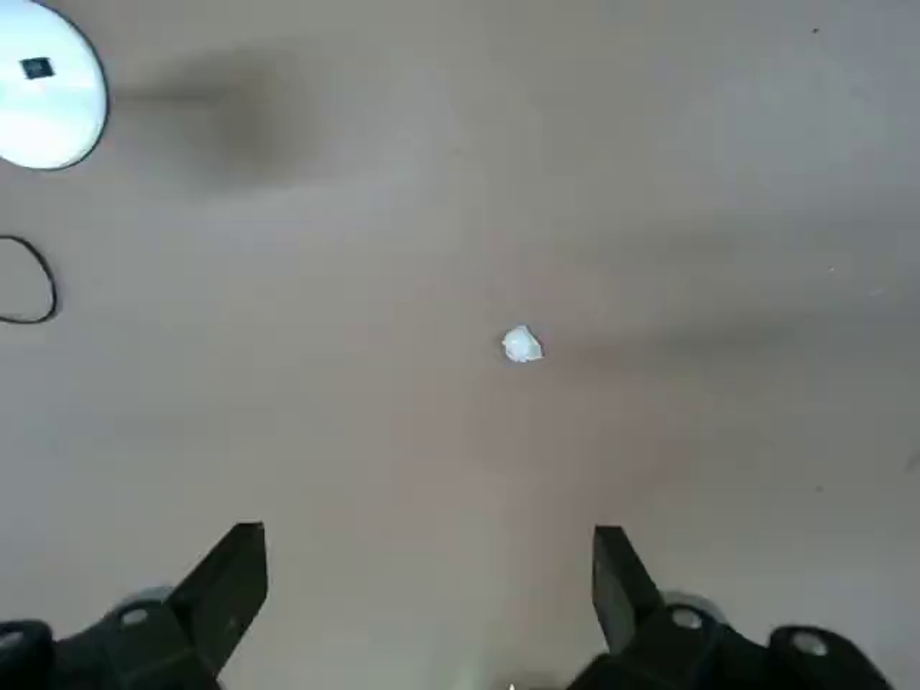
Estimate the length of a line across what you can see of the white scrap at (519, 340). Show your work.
Real size ~ 3.4 cm
Edges: (514, 328), (528, 361)
Apparent size = sqrt((528 - 514)**2 + (361 - 328)**2) = 36 px
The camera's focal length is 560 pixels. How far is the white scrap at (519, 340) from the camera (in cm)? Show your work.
Distance from the camera = focal length * real size / apparent size = 560 * 3.4 / 36 = 52.9 cm
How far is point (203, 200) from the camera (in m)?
0.52
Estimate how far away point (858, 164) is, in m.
0.46
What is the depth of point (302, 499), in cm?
59.3
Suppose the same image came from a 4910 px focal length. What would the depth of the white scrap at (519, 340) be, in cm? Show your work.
Distance from the camera = focal length * real size / apparent size = 4910 * 3.4 / 36 = 463.7 cm
